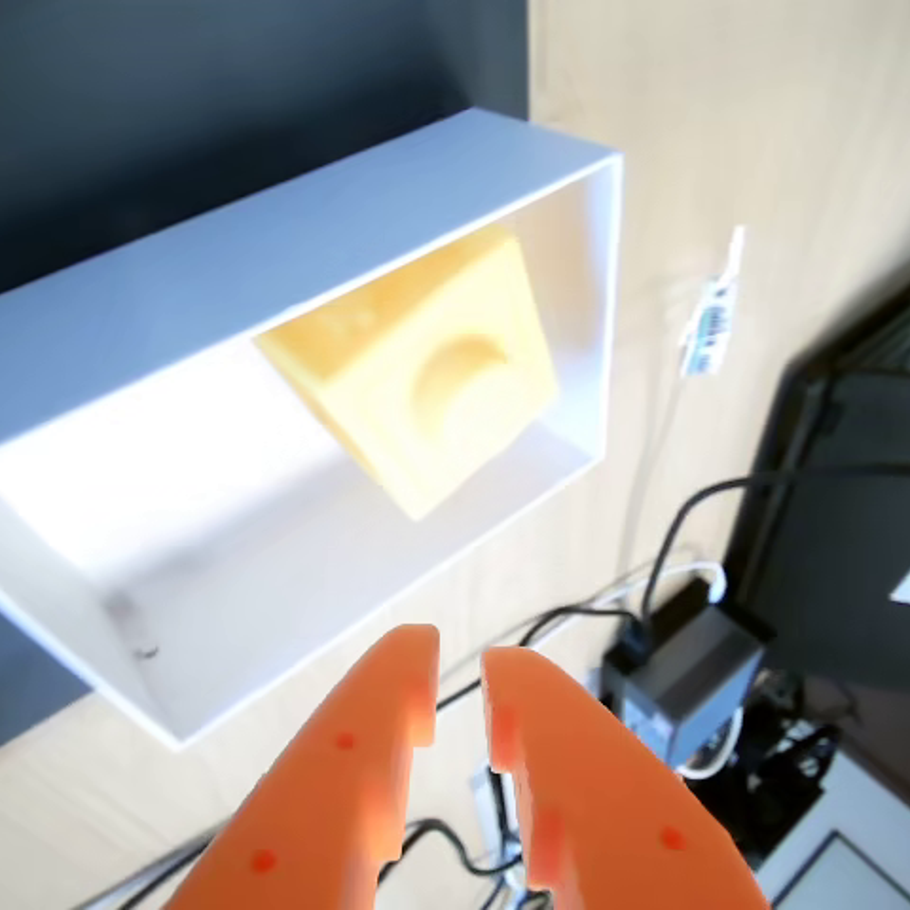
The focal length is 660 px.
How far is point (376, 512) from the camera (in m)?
0.22
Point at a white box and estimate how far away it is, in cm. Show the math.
Pixel: (88, 440)
Opposite edges: (202, 215), (364, 614)
Span in the image = √((364 - 202)² + (614 - 215)²) = 431 px
Actual span ≈ 11.7 cm
Distance from the camera = focal length · actual span / span in the image = 660 · 11.7 / 431 = 17.9 cm
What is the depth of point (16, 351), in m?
0.13
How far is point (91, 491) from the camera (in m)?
0.18
